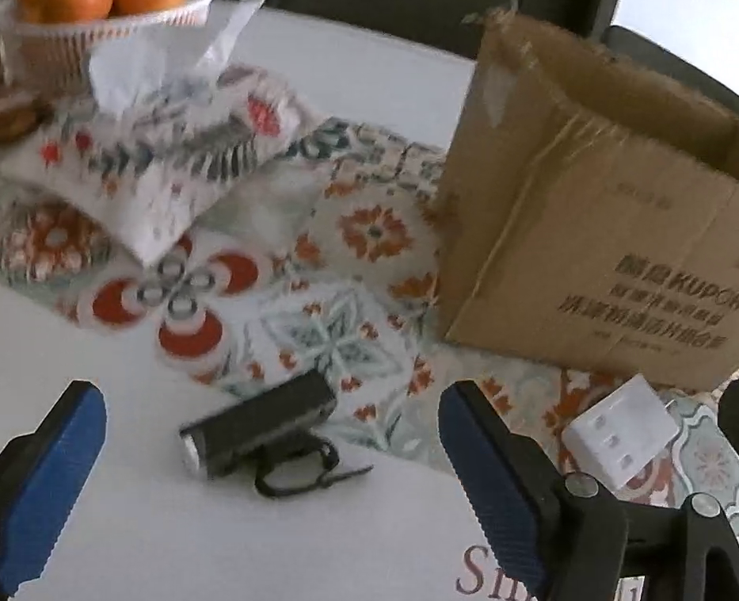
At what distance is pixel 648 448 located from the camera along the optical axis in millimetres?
237

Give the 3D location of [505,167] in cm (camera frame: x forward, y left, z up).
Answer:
(20.8, -6.3, 5.8)

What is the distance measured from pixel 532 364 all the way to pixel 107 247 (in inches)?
10.55

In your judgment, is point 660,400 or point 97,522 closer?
point 97,522

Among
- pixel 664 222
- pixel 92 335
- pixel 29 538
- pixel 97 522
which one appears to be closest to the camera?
pixel 29 538

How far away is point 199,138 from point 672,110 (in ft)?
1.09

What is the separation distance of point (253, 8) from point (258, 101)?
0.222 ft

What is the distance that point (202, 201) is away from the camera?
270mm

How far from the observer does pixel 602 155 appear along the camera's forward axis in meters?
0.17

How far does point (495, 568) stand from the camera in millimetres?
197

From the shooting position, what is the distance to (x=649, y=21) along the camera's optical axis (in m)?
1.12

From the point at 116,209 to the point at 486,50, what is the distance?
0.763 ft

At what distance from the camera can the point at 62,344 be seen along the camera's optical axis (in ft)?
0.71

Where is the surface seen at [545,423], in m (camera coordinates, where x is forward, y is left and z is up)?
(0.256, -0.100, -0.069)

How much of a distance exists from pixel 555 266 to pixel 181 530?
204mm

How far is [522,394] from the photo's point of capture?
0.27 metres

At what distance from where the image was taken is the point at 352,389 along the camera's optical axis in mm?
244

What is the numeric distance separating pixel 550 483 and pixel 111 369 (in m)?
0.21

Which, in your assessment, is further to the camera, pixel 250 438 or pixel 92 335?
pixel 92 335

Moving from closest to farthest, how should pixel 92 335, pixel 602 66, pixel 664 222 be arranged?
pixel 664 222
pixel 92 335
pixel 602 66

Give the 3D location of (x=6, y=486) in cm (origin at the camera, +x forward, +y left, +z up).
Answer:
(6.1, 5.9, -3.4)

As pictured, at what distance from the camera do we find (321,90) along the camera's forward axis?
1.504 ft

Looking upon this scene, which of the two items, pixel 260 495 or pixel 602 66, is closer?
pixel 260 495
